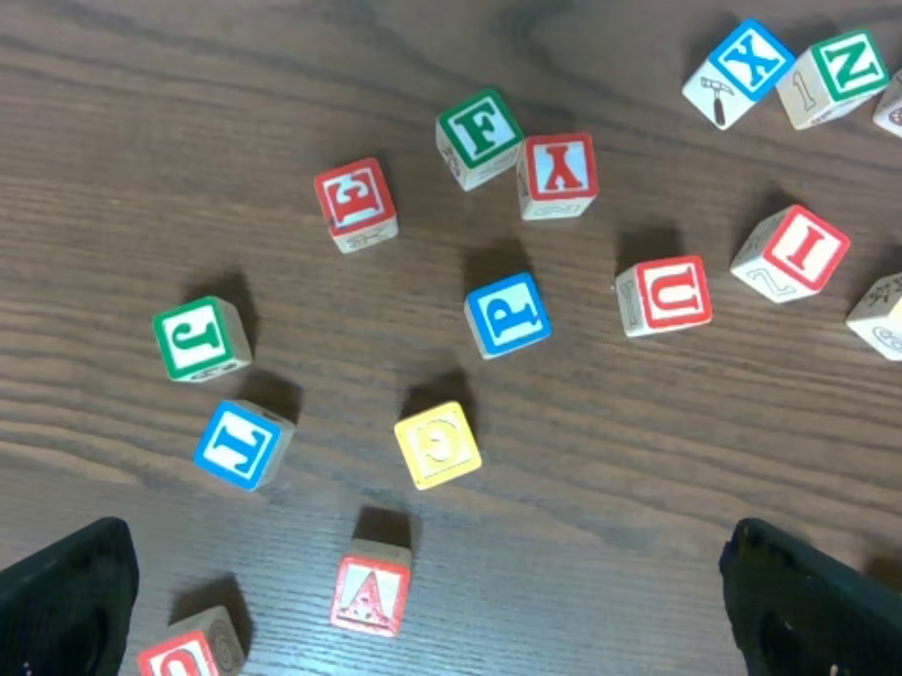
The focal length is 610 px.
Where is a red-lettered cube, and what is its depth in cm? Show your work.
Location: (350, 188)
Endpoints: (326, 216), (388, 195)
Size in the image = √((388 - 326)² + (216 - 195)²) = 65 px
True size ≈ 2.9 cm
Depth = focal length · true size / size in the image = 610 · 2.9 / 65 = 27.2 cm
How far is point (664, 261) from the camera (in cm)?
26.8
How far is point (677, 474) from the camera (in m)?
0.289
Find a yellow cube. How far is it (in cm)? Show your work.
Location: (433, 432)
Endpoints: (404, 458), (471, 432)
Size in the image = √((471 - 404)² + (458 - 432)²) = 72 px
True size ≈ 3.0 cm
Depth = focal length · true size / size in the image = 610 · 3.0 / 72 = 25.4 cm
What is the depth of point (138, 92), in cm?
30.8
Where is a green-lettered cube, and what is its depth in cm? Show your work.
Location: (200, 327)
Endpoints: (163, 353), (241, 327)
Size in the image = √((241 - 163)² + (353 - 327)²) = 82 px
True size ≈ 3.5 cm
Depth = focal length · true size / size in the image = 610 · 3.5 / 82 = 26.0 cm
